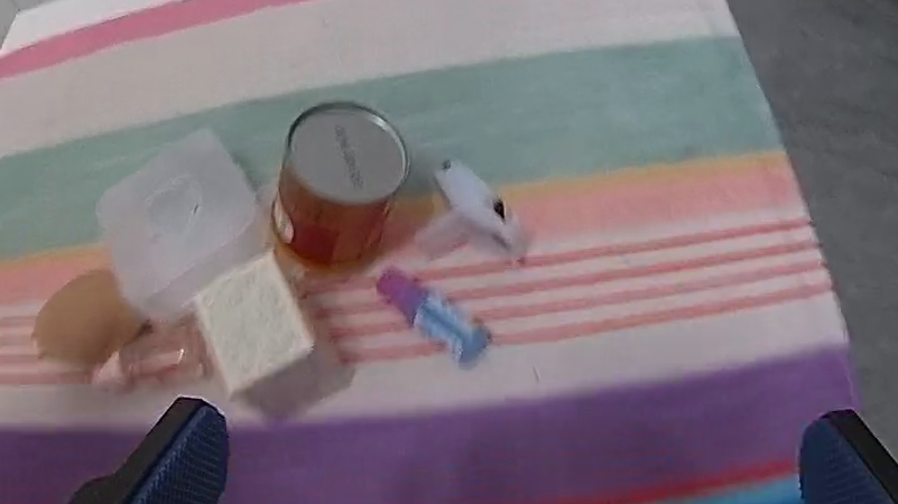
How far away from the viewer does the red tin can sit (centimeters)?
28.4 cm
How far away from the viewer does the striped cloth sit (centimeters)?
27.5 cm
The red tin can — how long is it (centimeters)?
7.4 cm
Tell me the width of the red tin can in the real world. Answer in centimeters.
5.0 cm
